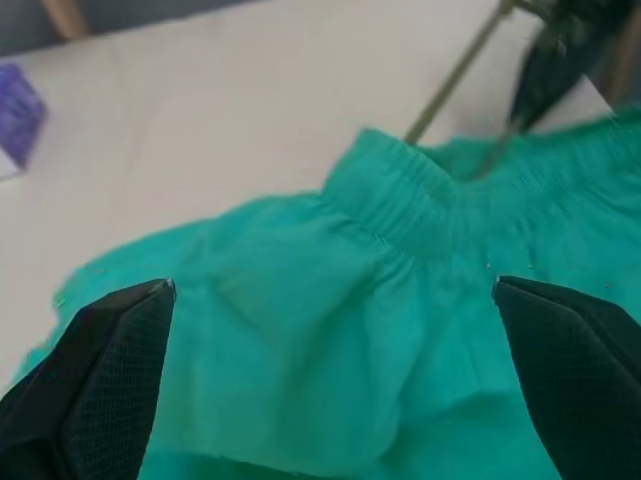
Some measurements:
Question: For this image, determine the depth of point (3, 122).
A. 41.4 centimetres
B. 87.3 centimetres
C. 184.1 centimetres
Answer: A

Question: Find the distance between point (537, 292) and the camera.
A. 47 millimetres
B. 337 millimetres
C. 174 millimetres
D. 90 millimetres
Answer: D

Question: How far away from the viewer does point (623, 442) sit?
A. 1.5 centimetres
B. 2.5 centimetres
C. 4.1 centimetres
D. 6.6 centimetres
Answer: D

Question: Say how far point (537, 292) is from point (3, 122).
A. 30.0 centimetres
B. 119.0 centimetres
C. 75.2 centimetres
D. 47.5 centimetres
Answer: D

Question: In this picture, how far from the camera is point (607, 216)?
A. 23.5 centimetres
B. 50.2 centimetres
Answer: A

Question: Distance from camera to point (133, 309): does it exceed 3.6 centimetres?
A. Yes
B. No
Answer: A

